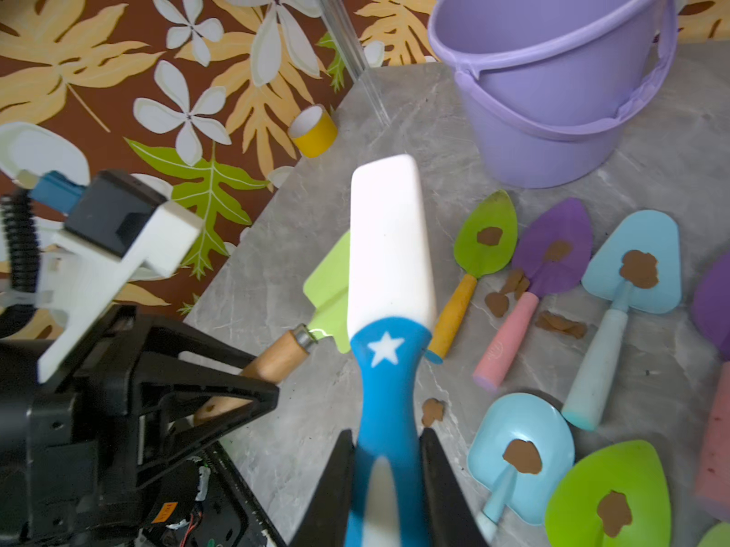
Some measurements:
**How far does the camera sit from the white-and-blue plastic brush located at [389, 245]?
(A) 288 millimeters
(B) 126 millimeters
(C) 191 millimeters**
B

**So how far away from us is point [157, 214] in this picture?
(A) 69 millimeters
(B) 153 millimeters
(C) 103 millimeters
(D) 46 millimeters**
B

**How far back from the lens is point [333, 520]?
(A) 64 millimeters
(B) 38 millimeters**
A

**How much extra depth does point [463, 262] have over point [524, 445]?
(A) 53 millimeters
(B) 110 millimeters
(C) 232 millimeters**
B

